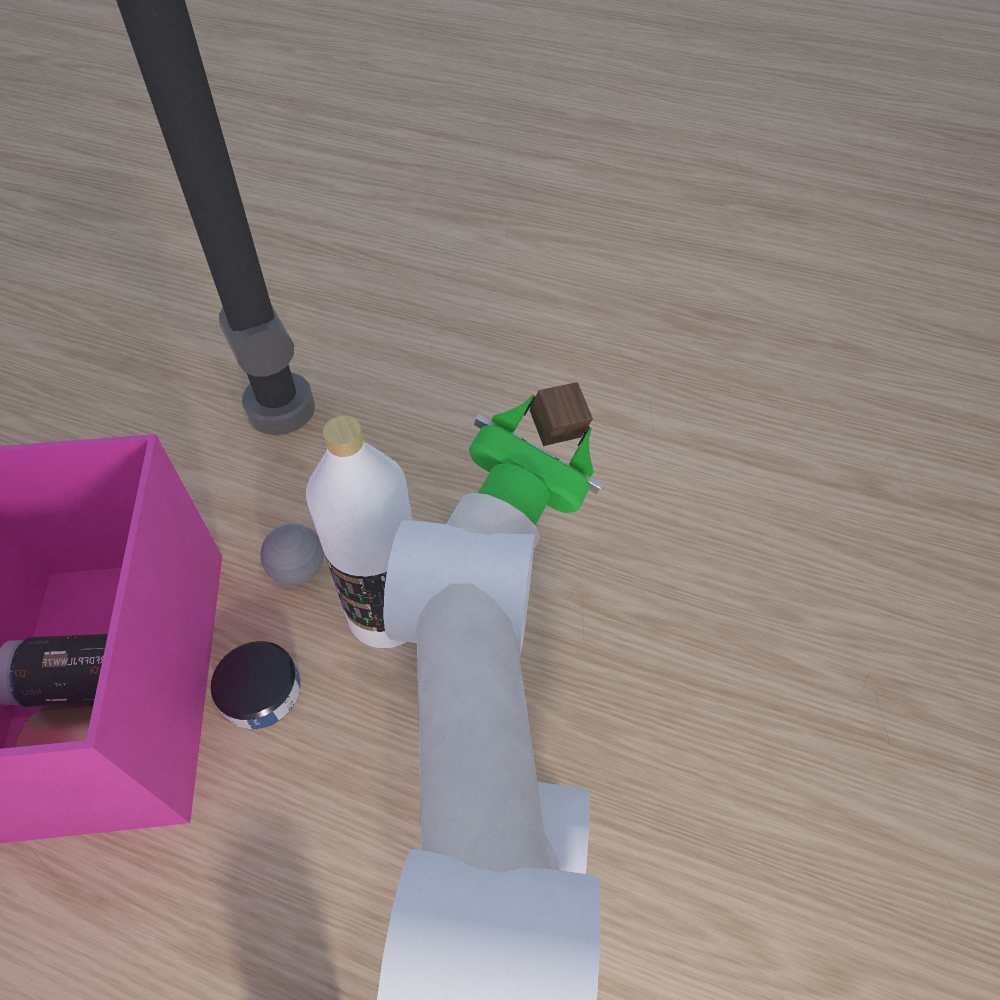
[INFO] the ball at (292, 554) / the bottle at (358, 523) distance: 9 inches.
[INFO] measured distance pixel (64, 677) to the can at (255, 685): 7 inches.
[INFO] est. distance the jar at (51, 670) to pixel (456, 621): 17 inches.
[INFO] direct distance pixel (60, 547)–pixel (288, 303): 20 inches.
[INFO] depth at the bottle at (358, 523): 26 inches.
[INFO] pixel (609, 339) / pixel (339, 585) distance: 23 inches.
